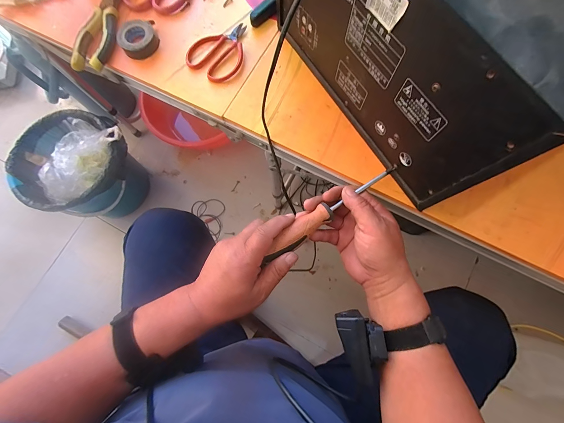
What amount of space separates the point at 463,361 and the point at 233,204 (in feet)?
2.361

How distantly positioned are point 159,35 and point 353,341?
0.498 meters

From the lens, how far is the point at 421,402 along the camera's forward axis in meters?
0.252

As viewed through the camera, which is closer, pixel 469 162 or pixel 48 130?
pixel 469 162

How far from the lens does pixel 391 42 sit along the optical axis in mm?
236

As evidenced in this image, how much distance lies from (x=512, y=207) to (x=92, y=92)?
3.163 ft

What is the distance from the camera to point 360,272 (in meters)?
0.320

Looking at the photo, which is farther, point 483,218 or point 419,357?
point 483,218

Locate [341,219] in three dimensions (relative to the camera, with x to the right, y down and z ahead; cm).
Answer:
(7.8, 1.0, 34.9)

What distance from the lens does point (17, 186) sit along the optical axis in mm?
698

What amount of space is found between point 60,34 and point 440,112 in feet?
1.861

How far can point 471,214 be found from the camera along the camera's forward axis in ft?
1.085

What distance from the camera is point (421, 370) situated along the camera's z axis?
263 millimetres

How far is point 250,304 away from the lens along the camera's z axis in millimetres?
291

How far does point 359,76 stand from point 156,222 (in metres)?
0.369

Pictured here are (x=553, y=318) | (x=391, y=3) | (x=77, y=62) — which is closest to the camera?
(x=391, y=3)

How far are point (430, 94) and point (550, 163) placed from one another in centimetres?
25.2

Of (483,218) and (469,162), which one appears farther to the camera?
(483,218)

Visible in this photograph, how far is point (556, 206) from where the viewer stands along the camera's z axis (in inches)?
13.13

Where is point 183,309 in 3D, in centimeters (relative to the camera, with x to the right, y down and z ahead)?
(-10.8, 10.7, 29.1)

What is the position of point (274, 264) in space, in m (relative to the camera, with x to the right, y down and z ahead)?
(-0.009, 0.061, 0.305)

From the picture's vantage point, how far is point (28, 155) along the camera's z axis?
73.6 cm

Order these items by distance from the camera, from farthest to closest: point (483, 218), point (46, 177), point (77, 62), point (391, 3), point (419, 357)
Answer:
point (46, 177) → point (77, 62) → point (483, 218) → point (419, 357) → point (391, 3)
